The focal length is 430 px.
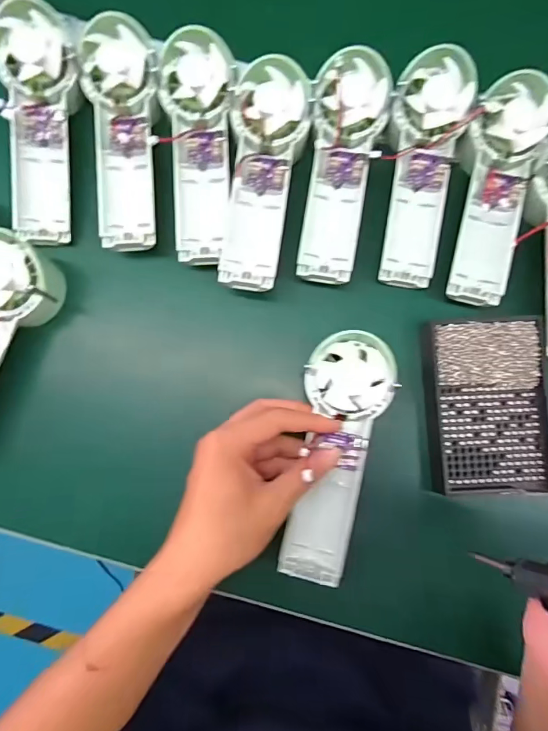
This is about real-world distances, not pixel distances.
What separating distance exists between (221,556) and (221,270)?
200mm

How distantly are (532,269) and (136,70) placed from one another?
35.3 cm

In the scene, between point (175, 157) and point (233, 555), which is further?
point (175, 157)

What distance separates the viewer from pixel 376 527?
1.295 feet

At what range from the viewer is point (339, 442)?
31.1 centimetres

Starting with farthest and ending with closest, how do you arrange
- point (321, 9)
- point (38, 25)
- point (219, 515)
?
point (321, 9)
point (38, 25)
point (219, 515)

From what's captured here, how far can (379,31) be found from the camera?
85.4cm

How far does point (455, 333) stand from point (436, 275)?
5.0 cm

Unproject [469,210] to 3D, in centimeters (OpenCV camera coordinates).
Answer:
(15.6, -12.3, 34.2)

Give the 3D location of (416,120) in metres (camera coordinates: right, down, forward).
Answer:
(0.114, -0.196, 0.343)

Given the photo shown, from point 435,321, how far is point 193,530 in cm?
24.9

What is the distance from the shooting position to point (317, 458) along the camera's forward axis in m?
0.308

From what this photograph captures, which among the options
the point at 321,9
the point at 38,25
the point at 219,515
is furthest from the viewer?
the point at 321,9

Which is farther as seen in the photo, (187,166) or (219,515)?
(187,166)

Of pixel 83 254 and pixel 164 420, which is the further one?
pixel 164 420

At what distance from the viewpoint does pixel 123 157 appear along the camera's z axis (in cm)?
35.5

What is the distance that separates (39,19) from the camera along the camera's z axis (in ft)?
1.078

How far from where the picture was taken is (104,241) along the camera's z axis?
340 mm

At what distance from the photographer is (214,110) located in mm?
348

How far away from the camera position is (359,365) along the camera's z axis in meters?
0.308

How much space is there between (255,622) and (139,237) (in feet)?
1.216

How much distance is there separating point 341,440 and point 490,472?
124 millimetres

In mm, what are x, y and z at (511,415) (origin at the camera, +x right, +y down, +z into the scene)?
(187, 40, 338)
